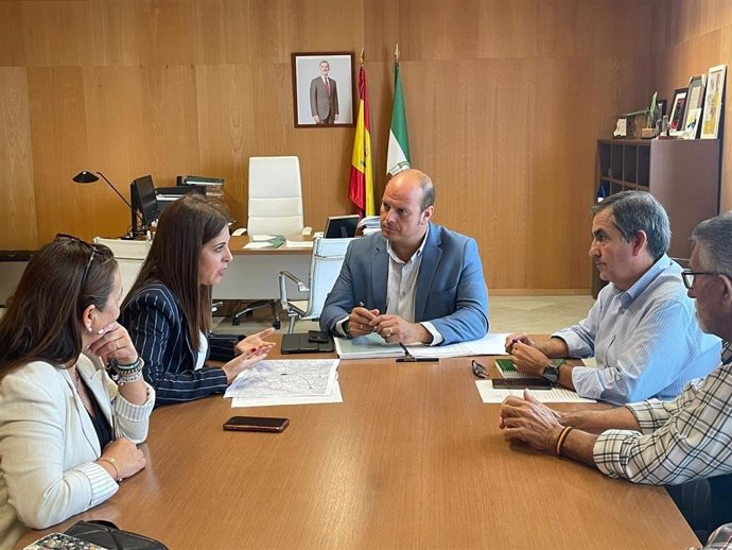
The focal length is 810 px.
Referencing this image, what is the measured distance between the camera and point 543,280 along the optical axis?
296 inches

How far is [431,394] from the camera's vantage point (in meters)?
2.33

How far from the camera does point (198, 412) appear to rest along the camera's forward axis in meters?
2.21

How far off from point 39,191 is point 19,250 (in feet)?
1.90

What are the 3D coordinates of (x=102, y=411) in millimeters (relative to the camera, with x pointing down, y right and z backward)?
(325, -628, -1927)

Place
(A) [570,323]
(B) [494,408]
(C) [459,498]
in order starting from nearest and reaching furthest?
(C) [459,498] < (B) [494,408] < (A) [570,323]

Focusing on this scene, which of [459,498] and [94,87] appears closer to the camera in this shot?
[459,498]

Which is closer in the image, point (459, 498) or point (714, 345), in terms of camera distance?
point (459, 498)

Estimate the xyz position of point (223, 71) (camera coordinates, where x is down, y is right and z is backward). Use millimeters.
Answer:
(-1822, -1280, -7254)

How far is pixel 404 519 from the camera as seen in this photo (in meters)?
1.58

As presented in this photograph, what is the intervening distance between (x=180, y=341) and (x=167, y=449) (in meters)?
0.49

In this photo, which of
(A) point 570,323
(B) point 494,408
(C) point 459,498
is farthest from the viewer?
(A) point 570,323

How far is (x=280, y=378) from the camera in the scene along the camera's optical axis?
2.47m

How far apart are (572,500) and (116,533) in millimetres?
896

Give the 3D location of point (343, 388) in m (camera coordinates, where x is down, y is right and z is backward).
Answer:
(0.33, -0.07, -2.39)

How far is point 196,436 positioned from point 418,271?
1.35 meters

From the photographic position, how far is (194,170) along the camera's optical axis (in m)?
7.39

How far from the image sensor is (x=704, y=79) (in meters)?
5.70

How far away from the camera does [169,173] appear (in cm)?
739

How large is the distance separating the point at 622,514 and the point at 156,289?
4.56ft

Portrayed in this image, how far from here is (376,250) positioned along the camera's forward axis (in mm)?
3234

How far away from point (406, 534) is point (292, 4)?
6338 mm

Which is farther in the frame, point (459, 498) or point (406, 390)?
point (406, 390)
